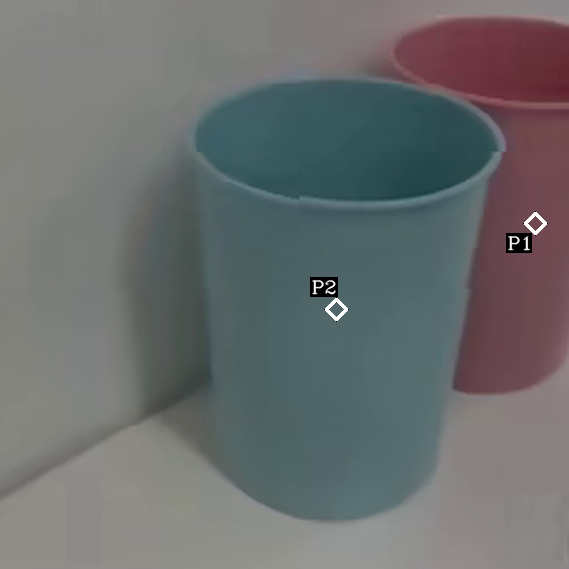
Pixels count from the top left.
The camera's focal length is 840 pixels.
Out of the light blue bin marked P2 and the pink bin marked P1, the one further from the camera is the pink bin.
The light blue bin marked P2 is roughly 15.0 centimetres across.
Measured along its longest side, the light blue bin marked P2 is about 26.5 centimetres.
